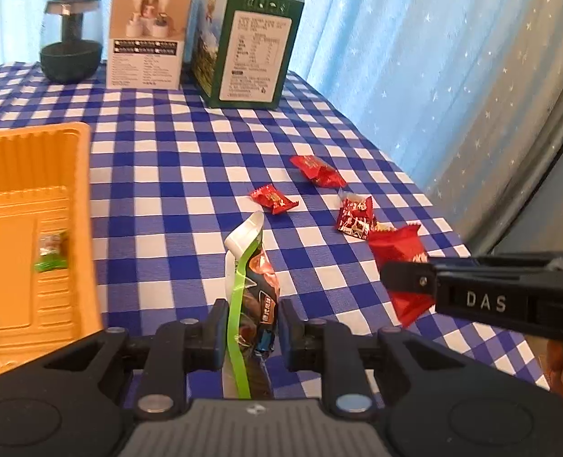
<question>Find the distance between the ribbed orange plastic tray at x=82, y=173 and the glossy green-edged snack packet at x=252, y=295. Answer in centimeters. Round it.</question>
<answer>20 cm</answer>
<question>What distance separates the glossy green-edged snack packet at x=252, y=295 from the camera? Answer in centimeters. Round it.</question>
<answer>15 cm</answer>
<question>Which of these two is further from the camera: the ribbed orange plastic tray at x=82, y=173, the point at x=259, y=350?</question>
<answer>The ribbed orange plastic tray at x=82, y=173</answer>
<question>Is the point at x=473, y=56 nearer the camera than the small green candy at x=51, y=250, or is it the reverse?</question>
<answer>The small green candy at x=51, y=250</answer>
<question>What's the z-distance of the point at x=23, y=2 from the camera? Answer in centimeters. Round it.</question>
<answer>55 cm</answer>
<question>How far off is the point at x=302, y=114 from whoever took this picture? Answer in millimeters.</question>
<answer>590 mm</answer>
